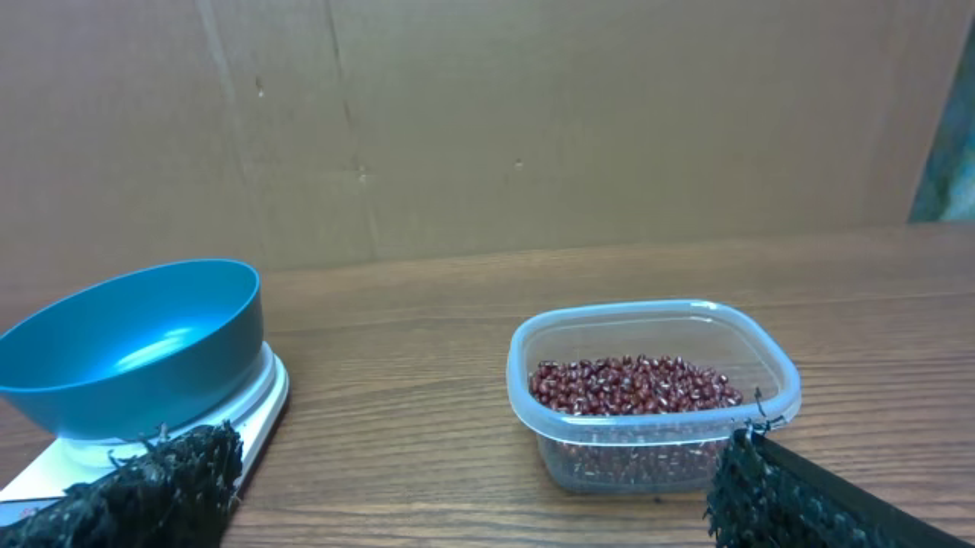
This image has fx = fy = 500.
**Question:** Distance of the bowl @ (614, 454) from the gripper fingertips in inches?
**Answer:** 7.6

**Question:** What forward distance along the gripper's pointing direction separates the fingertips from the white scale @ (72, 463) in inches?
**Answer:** 6.8

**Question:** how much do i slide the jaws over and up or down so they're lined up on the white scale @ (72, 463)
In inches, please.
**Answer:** left: 10.9 and down: 7.2

